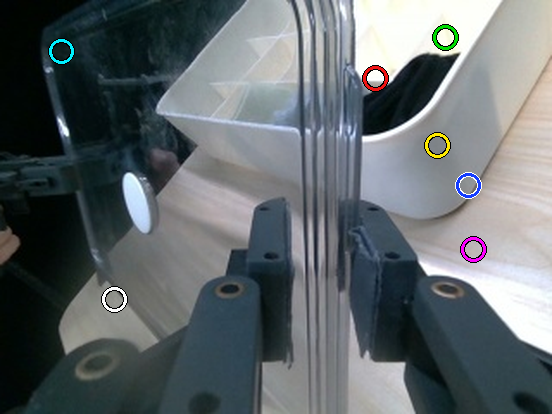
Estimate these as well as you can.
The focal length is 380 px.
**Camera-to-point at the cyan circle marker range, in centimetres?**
The depth is 28.3 cm.

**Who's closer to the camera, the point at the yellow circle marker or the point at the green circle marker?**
The point at the yellow circle marker, it seems.

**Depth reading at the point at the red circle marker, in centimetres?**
29.2 cm.

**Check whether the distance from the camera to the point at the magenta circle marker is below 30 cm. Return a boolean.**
True

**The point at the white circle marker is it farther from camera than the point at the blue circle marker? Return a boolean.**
True

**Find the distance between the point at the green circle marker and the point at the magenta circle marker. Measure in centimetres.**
About 14.2 cm, straight-line.

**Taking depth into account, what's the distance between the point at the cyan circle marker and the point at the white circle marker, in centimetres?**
Estimated: 21.7 cm.

